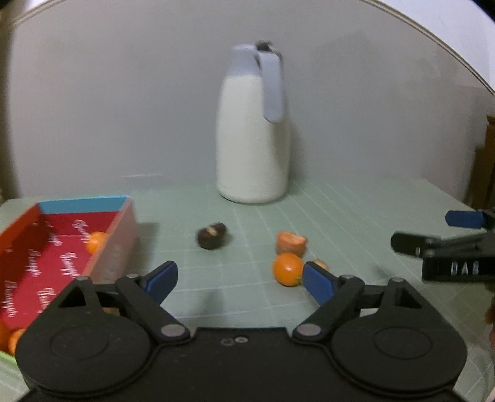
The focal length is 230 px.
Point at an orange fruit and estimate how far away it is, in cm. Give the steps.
Position in the image: (287, 265)
Endpoints: (285, 286), (290, 253)
Size in the image = √((290 - 285)² + (286 - 253)²) = 33 px
Actual size ≈ 3.1 cm
Depth = focal length × actual size / size in the image = 230 × 3.1 / 33 = 21.6 cm
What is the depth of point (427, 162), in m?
0.596
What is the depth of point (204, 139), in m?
0.480
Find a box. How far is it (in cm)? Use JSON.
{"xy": [61, 237], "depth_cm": 25.8}
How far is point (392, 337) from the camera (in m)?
0.049
